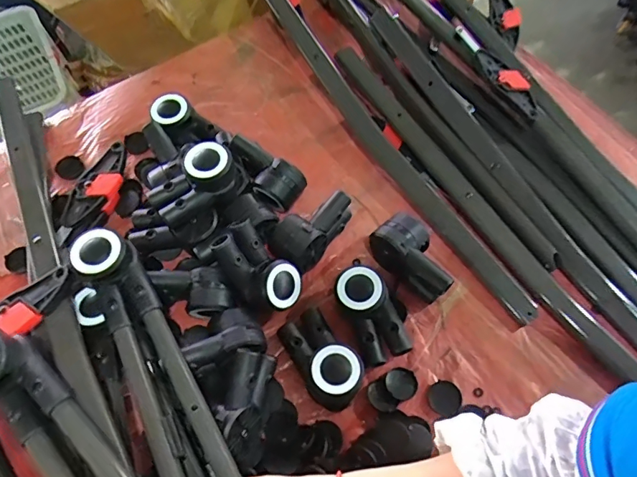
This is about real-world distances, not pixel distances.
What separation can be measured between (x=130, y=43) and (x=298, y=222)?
1.441 feet

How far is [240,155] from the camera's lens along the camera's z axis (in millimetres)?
562

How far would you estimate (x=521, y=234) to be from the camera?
21.65 inches

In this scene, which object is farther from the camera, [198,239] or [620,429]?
[198,239]

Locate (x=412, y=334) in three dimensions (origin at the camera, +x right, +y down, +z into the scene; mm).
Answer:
(108, 111, 524)

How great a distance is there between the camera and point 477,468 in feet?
1.122

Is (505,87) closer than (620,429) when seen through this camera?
No

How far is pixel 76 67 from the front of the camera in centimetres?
144.6

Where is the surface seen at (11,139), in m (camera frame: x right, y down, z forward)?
(-0.380, -0.123, 0.566)

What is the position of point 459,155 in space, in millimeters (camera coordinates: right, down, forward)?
(180, -106, 585)

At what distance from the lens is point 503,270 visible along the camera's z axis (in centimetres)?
54.3

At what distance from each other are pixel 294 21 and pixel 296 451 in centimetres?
57.1

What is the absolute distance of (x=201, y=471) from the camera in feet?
1.350

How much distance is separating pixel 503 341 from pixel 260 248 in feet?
0.958

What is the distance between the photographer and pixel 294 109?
665mm

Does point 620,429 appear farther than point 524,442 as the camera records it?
No

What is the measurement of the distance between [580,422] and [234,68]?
61.5 centimetres

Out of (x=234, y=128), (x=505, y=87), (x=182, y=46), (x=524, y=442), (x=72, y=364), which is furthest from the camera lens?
(x=182, y=46)

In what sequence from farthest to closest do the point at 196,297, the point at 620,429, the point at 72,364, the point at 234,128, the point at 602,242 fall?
1. the point at 234,128
2. the point at 602,242
3. the point at 196,297
4. the point at 72,364
5. the point at 620,429

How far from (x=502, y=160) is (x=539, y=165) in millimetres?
57

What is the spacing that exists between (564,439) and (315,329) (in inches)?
9.83

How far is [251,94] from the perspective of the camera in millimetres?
671

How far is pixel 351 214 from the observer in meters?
0.580
